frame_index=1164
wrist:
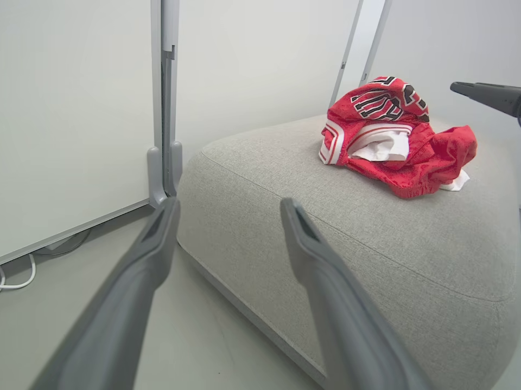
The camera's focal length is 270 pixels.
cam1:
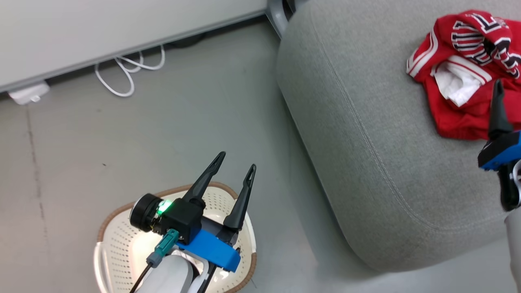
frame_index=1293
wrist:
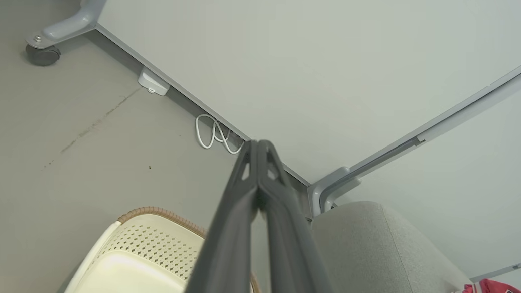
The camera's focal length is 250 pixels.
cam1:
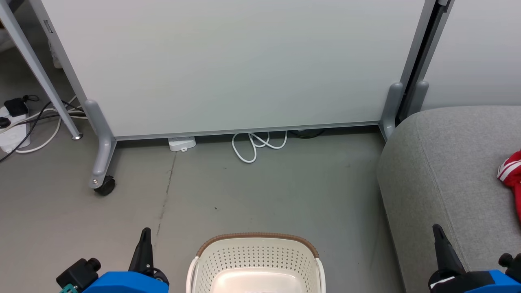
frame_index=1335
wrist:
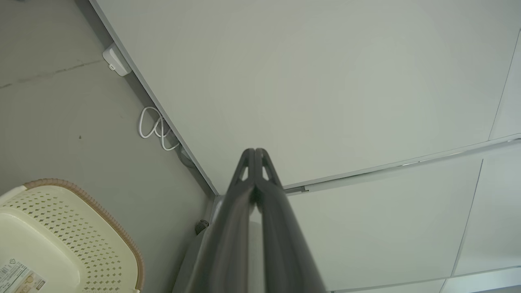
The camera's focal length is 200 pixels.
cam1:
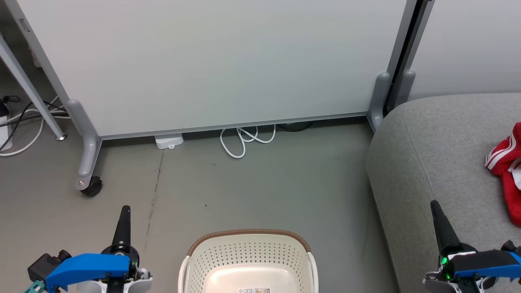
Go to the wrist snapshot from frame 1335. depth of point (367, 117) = 0.716 m
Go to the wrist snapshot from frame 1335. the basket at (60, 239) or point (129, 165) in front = the basket at (60, 239)
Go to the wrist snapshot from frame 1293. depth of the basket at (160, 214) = 0.420 m
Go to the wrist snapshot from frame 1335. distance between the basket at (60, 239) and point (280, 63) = 0.699 m
